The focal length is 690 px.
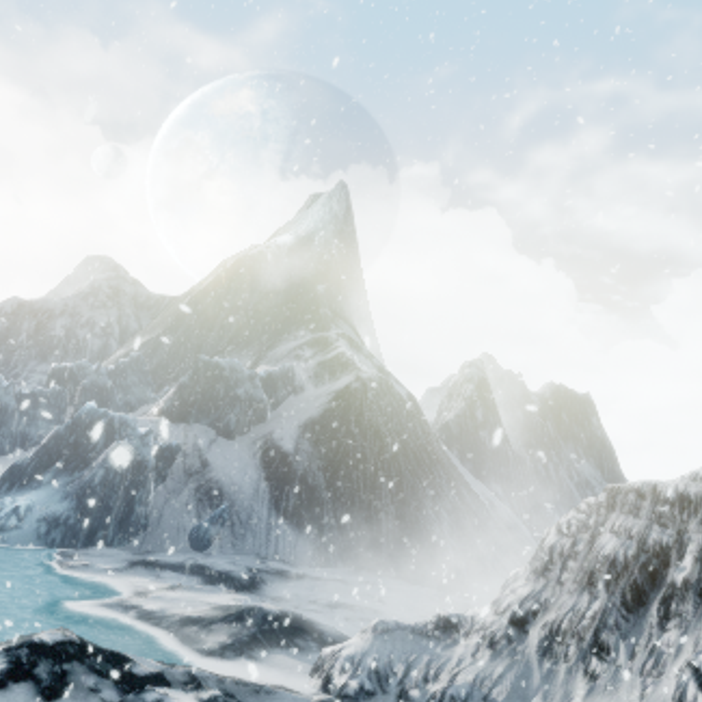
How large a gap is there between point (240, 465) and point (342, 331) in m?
17.7

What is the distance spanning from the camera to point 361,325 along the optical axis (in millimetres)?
64881

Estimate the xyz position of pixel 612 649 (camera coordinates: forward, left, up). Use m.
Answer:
(13.41, -4.56, -5.21)

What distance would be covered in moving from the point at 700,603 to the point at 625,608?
50.2 inches

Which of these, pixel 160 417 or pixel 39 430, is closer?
pixel 160 417

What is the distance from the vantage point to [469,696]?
13.3m

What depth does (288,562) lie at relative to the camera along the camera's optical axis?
1203 inches

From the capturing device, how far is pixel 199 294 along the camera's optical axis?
5943 cm

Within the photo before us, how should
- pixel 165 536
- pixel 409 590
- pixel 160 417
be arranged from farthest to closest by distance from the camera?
pixel 160 417, pixel 165 536, pixel 409 590

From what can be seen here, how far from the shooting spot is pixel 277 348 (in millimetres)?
50037

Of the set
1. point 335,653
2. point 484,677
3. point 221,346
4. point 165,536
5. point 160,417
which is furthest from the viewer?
point 221,346

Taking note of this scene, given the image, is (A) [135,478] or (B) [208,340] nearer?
(A) [135,478]

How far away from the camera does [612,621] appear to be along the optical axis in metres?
13.8

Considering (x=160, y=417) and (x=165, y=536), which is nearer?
(x=165, y=536)

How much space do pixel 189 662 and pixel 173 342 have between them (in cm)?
4320

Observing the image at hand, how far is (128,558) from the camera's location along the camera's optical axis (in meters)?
25.7

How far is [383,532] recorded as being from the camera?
35.2 metres

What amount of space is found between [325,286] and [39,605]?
138 feet

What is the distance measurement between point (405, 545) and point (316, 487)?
199 inches

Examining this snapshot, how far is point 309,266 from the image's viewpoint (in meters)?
60.6

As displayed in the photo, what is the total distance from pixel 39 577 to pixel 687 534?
18146 mm

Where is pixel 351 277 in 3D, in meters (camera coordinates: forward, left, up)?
(66.03, 0.23, 7.05)

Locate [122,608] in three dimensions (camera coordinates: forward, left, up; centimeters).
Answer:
(1803, 584, -641)
